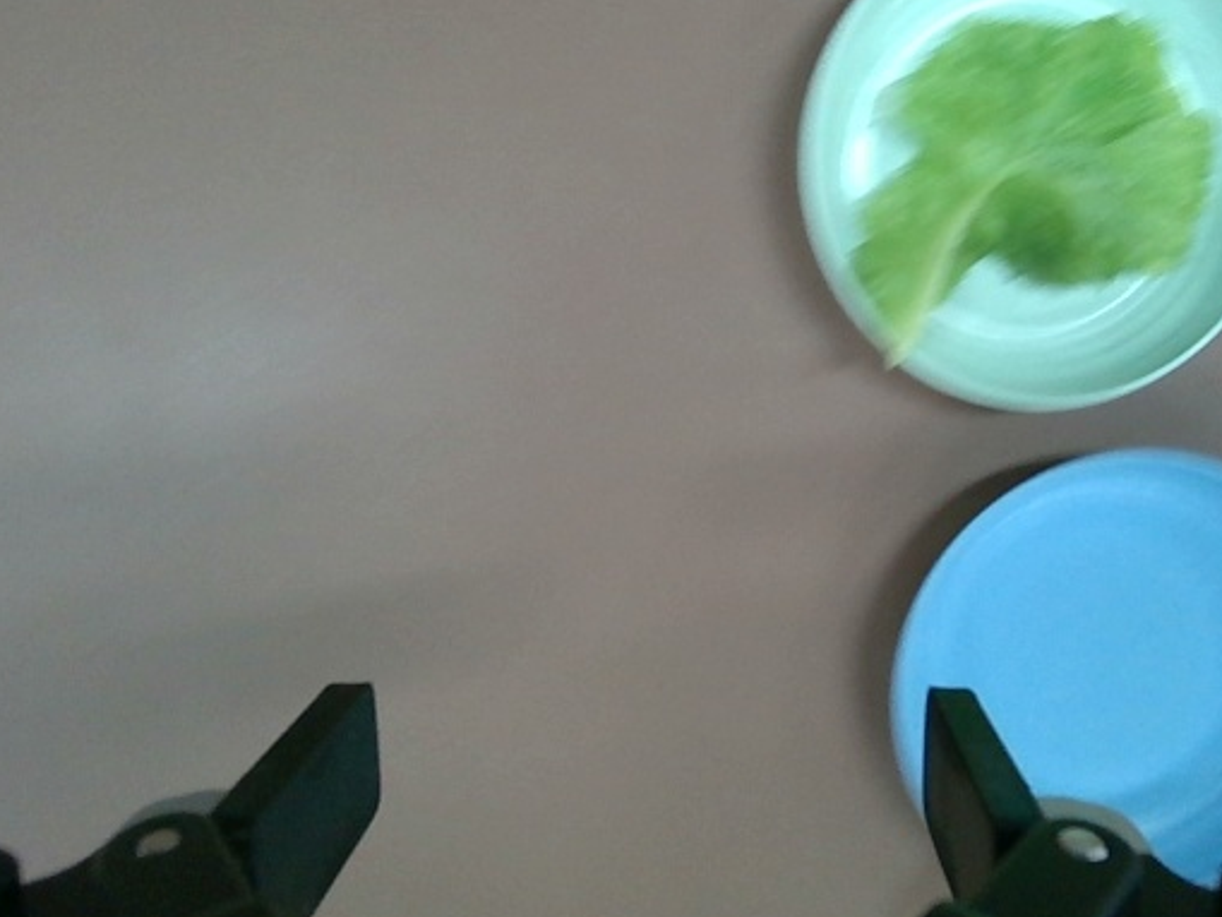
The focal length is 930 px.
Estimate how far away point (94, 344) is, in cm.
37.3
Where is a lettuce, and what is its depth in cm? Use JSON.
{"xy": [1062, 162], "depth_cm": 37.4}
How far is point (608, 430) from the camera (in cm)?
39.1
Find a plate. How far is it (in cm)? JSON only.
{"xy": [1141, 610], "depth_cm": 40.2}
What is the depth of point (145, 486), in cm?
37.9
